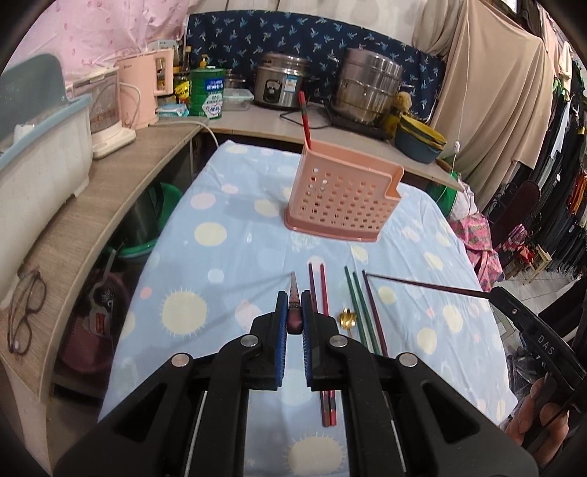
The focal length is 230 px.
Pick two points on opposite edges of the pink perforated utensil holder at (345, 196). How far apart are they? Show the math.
Real span ≈ 15.8 cm
Edges: (333, 238), (358, 151)
Span in pixels = sqrt((358 - 333)^2 + (238 - 151)^2) = 91 px
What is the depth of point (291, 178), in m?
0.51
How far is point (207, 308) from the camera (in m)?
0.26
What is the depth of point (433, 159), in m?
0.81
